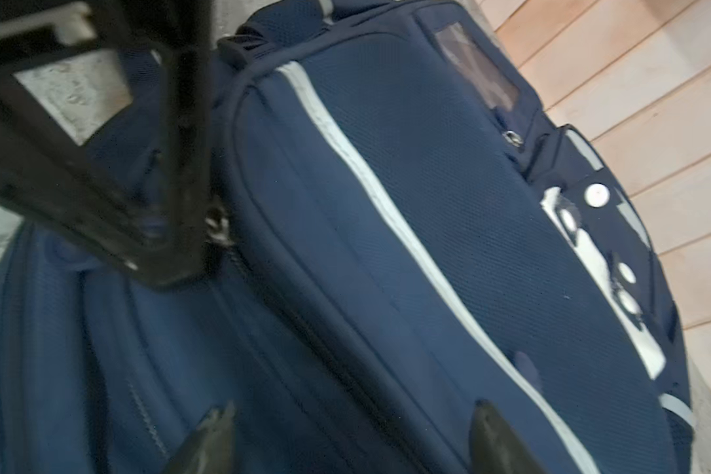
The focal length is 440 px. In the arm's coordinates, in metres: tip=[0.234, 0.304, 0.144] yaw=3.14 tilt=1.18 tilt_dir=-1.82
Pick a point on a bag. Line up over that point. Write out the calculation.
Bag: pixel (433, 272)
Spot straight below the gripper: (264, 452)
Gap right in the image: about 0.051 m
Gap up in the image: about 0.054 m
Image right, in the arm's axes = (cos(yaw), sin(yaw)) = (cos(3.14), sin(3.14)) = (-1.000, 0.002)
Image up, in the arm's axes = (-sin(yaw), cos(yaw)) = (-0.002, -1.000)
Move = gap right * image right + gap up * image up = 0.051 * (-1.000, 0.002) + 0.054 * (-0.002, -1.000) = (-0.051, -0.054) m
New position = tip + move = (0.234, 0.304) + (-0.051, -0.054) = (0.183, 0.250) m
Distance to move = sqrt((-0.051)^2 + (-0.054)^2) = 0.074 m
Lined up before moving (within 0.02 m)? 0.074 >= 0.02, so no
